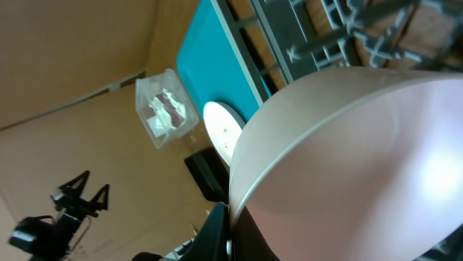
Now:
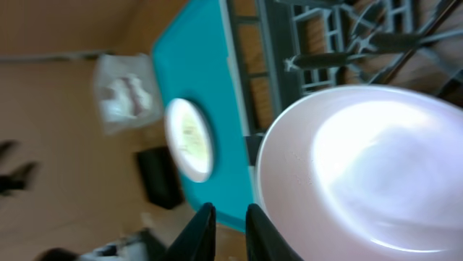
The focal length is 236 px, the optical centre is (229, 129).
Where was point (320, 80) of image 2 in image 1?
[330, 56]
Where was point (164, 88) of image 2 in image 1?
[194, 95]
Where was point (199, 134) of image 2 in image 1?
[236, 130]
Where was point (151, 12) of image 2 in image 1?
[166, 30]
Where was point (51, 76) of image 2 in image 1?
[100, 109]
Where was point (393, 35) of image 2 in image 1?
[382, 2]
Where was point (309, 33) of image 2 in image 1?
[310, 12]
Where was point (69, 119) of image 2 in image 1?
[123, 142]
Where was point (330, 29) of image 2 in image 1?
[327, 4]
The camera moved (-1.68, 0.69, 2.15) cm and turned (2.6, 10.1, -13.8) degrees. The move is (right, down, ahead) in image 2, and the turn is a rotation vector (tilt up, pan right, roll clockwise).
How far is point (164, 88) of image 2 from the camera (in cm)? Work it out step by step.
Same point in image 1: (194, 95)
Lens distortion: small
With the camera's turn undone = (194, 95) rotated by (-2.6, -10.1, 13.8) degrees = (159, 92)
Parallax in x = 159 - 164 = -5 px, too small to triangulate
Depth ≈ 58.9 cm
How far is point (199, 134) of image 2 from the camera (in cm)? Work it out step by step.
Same point in image 1: (236, 130)
Lens distortion: small
With the camera's turn undone = (236, 130) rotated by (-2.6, -10.1, 13.8) degrees = (193, 137)
Parallax in x = 193 - 199 = -6 px, too small to triangulate
Depth ≈ 48.3 cm
